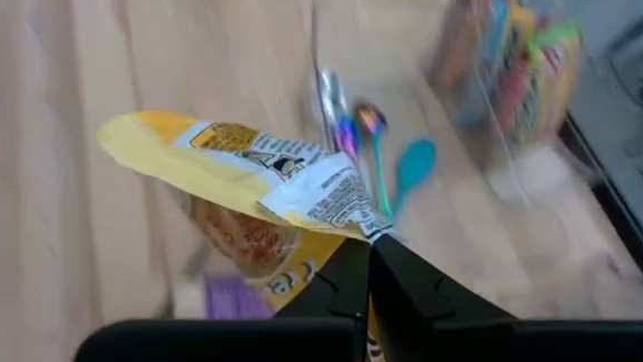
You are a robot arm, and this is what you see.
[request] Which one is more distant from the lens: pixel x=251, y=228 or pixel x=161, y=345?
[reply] Of the pair pixel x=251, y=228 and pixel x=161, y=345, the one farther out is pixel x=251, y=228.
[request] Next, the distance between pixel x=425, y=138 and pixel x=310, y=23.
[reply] The segment joining pixel x=425, y=138 and pixel x=310, y=23 has a length of 0.190 m.
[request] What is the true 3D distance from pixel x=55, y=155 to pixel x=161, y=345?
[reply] distance from pixel x=55, y=155 to pixel x=161, y=345 is roughly 0.320 m
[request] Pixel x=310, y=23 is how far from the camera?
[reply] Relative to the camera, pixel x=310, y=23 sits at a depth of 0.421 m.
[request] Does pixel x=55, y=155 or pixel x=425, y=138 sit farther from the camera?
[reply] Of pixel x=55, y=155 and pixel x=425, y=138, the more distant from the viewpoint is pixel x=425, y=138.
